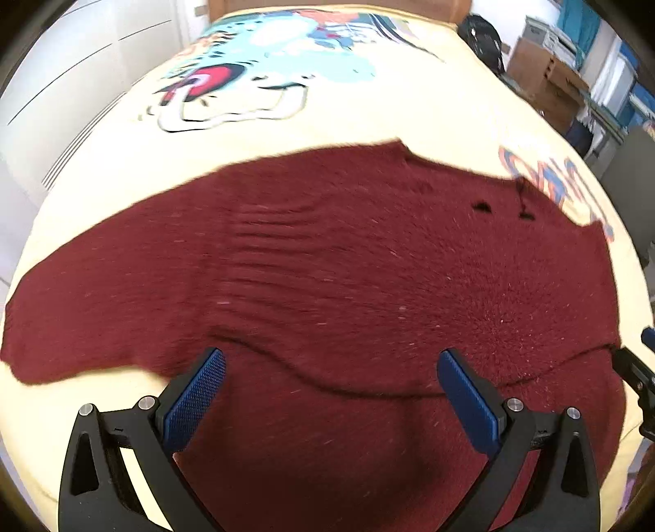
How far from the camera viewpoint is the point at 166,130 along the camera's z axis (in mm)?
280

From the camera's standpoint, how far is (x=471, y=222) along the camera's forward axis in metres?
0.20

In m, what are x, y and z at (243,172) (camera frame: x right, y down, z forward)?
(-0.078, -0.094, 0.206)

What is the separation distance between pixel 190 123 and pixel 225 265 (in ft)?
0.93

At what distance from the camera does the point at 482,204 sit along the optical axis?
217mm

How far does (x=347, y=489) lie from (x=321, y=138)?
0.33m

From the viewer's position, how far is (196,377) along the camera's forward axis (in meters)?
0.08

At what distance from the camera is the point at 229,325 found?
0.513 ft

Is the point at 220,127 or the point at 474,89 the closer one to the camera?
the point at 220,127

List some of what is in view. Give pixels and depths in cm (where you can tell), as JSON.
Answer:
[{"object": "yellow bedspread", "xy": [409, 105], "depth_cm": 32.5}, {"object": "maroon sweater", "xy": [347, 287], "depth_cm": 16.5}, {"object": "sleeve", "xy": [82, 311]}]

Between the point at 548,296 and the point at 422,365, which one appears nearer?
the point at 422,365

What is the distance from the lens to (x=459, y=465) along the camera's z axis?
0.12 m

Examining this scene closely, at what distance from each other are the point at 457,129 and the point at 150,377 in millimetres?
478

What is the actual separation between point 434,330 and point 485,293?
0.06 meters

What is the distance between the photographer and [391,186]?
0.21m

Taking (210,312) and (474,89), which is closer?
(210,312)

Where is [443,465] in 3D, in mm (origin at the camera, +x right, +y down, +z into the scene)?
(76, 127, 123)

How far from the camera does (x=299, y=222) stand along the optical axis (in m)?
0.18
